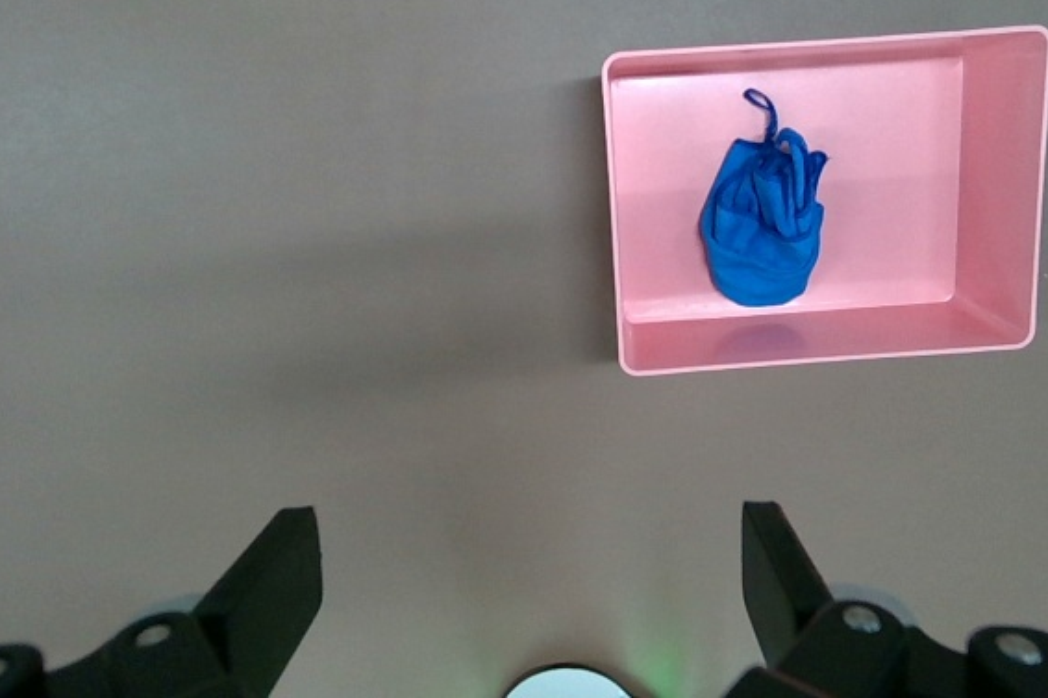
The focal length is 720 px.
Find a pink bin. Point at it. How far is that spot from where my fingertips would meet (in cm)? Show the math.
Where the fingertips would meet: at (531, 517), depth ≈ 16.4 cm
Pink bin: at (930, 123), depth ≈ 60.7 cm
Forward = object depth − fingertip depth = 60.7 − 16.4 = 44.3 cm
Right of the fingertips ≈ 31.0 cm
Down from the fingertips ≈ -17.3 cm
Straight-line distance = √(forward² + right² + down²) = √(44.3² + 31.0² + (-17.3)²) = 56.8 cm
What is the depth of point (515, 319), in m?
0.643
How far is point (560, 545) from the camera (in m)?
0.689
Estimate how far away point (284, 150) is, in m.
0.611
